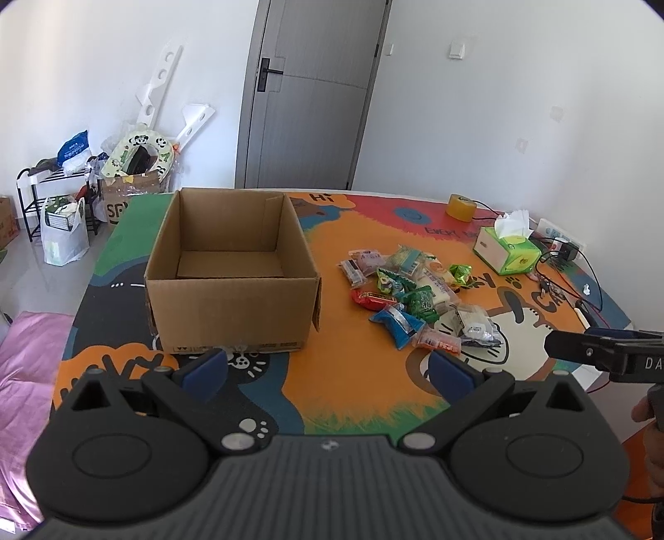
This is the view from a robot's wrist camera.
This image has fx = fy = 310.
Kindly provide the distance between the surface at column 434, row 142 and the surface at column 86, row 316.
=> It comes to 154.9 cm.
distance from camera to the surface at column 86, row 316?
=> Maybe 28.9 cm.
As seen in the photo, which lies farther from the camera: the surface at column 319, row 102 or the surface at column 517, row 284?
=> It's the surface at column 319, row 102.
